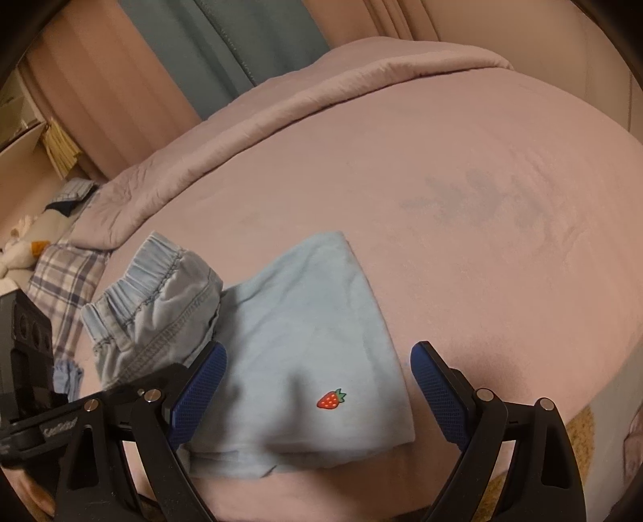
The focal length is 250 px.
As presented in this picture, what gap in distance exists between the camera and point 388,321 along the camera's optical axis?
17.2 centimetres

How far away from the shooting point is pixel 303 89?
0.52 metres

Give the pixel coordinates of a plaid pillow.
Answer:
(64, 281)

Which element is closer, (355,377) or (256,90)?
(355,377)

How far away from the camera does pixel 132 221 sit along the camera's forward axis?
0.66 meters

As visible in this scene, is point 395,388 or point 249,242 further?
point 249,242

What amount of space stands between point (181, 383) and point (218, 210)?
40.0cm

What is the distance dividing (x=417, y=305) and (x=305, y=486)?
0.15m

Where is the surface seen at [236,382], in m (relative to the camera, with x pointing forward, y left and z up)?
(0.186, 0.070, -0.088)

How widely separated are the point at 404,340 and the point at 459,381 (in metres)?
0.08

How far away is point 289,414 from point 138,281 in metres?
0.14

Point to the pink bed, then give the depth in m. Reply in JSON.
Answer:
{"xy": [462, 201], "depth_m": 0.203}

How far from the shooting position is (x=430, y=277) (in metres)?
0.18

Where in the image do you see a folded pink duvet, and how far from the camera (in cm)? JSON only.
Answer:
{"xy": [322, 92], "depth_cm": 48.4}

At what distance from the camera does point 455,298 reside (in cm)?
15.9

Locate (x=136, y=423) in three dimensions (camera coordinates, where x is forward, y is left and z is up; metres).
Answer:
(0.048, 0.055, -0.044)

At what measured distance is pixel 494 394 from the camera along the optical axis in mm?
64

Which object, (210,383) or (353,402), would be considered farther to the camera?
(353,402)

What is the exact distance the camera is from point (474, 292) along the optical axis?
0.15 meters

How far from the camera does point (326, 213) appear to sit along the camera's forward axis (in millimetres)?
275
